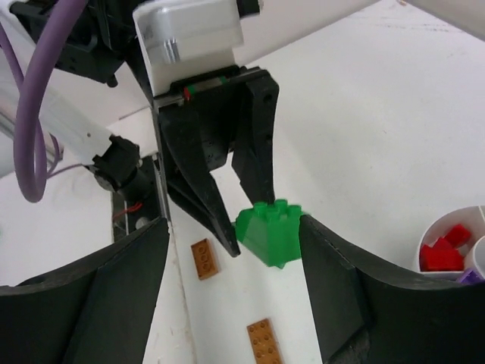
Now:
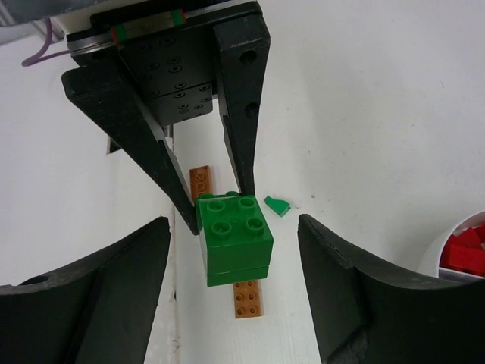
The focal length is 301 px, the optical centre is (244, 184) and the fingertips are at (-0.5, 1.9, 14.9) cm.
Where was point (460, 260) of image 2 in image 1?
[437, 263]
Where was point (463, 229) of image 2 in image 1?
[435, 240]
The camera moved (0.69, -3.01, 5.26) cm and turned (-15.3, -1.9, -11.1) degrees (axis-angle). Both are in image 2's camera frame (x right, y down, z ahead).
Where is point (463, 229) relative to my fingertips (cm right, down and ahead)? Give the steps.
In image 1: (435, 240)
Lens distortion: small
Corrected for the turn = (435, 240) rotated by (15.3, 1.9, 11.1) degrees = (437, 196)
Shift in y = 196 - 229 = -33 px
Pixels from centre = 196 - 184 = 12 px
Depth = (focal length * move down - pixels from centre * move ahead) / shift = (301 * (-3.01) - 12 * 5.26) / (-33) = (-906.01 - 63.12) / (-33) = -969.13 / (-33) = 29.4 cm
Right of the camera: about 21.8 cm
Down from the camera: about 4.5 cm
From the fingertips = (right, down, depth) - fingertips = (21.8, 4.5, 29.4) - (-0.5, 1.9, 14.9) = (22.3, 2.6, 14.5) cm
Would the fingertips close on that exact spot? no
